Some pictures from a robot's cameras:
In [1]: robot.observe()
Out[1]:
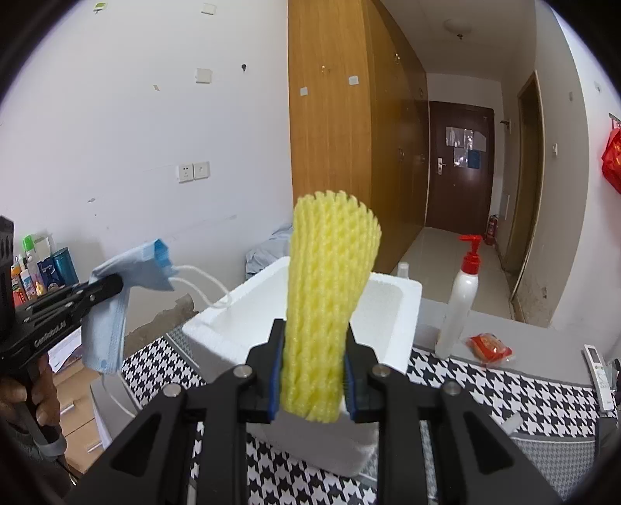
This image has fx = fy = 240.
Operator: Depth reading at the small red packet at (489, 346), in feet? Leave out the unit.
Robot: 1.0
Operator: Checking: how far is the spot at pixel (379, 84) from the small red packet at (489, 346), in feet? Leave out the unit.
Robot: 5.0
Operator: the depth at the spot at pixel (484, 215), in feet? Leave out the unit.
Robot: 9.4
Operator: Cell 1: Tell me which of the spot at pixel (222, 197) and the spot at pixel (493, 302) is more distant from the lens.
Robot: spot at pixel (493, 302)
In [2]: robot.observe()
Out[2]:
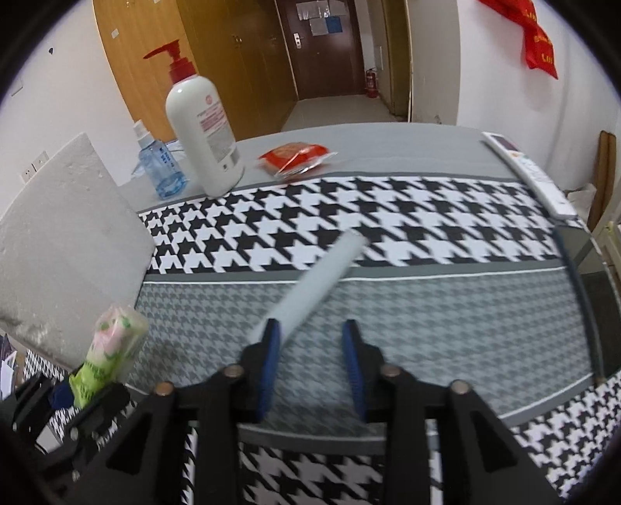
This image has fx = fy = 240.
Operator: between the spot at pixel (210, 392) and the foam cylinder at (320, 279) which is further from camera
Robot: foam cylinder at (320, 279)
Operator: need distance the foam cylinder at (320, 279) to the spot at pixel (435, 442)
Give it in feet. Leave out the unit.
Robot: 0.4
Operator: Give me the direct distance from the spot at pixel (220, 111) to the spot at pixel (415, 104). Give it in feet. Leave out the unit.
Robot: 5.9
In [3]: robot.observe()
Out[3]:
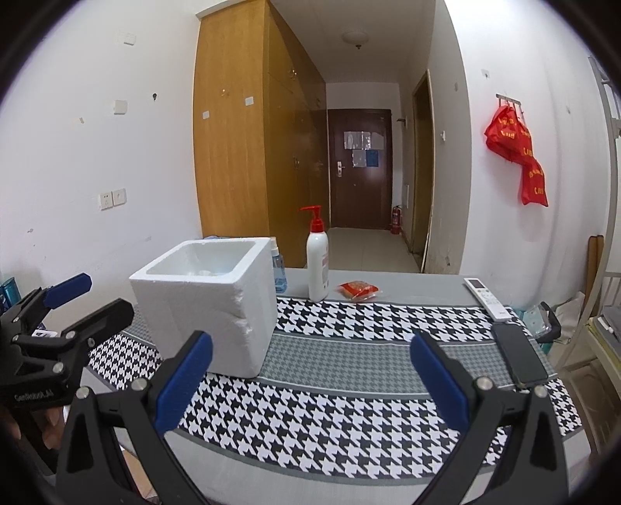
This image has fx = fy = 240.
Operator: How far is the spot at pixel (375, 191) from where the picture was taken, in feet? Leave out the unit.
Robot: 12.1
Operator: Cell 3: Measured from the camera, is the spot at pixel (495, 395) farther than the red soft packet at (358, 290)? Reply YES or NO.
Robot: NO
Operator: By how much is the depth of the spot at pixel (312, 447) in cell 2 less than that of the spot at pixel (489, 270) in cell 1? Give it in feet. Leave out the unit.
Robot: 6.6
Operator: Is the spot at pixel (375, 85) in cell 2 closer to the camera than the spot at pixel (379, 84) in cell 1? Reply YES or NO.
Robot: NO
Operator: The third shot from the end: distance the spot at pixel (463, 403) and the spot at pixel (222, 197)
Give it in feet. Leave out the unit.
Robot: 4.3
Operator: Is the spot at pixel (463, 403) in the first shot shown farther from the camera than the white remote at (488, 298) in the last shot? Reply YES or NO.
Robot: NO
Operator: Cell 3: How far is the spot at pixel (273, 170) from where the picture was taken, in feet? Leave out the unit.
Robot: 5.2
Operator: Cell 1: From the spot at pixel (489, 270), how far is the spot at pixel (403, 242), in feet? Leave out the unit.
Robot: 3.6
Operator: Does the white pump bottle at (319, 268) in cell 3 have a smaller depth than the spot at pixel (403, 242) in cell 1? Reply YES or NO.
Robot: YES
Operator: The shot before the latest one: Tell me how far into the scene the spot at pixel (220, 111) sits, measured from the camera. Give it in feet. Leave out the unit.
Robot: 0.7
